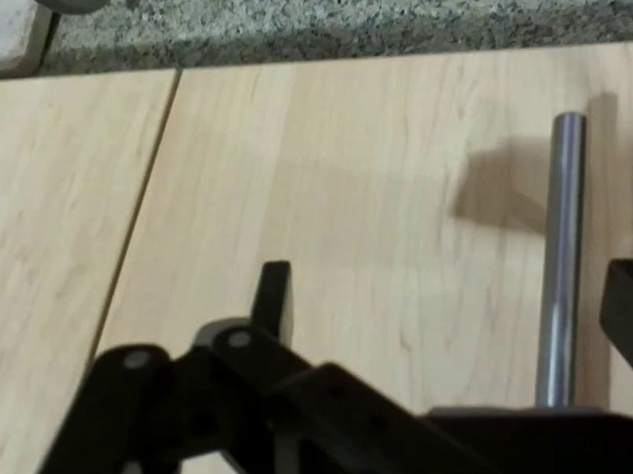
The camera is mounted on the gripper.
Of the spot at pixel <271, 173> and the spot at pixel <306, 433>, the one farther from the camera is the spot at pixel <271, 173>.
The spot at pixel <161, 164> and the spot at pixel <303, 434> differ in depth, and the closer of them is the spot at pixel <303, 434>.
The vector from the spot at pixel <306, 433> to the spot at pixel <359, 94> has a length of 8.3 in.
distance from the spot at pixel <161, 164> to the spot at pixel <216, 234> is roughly 2.3 in
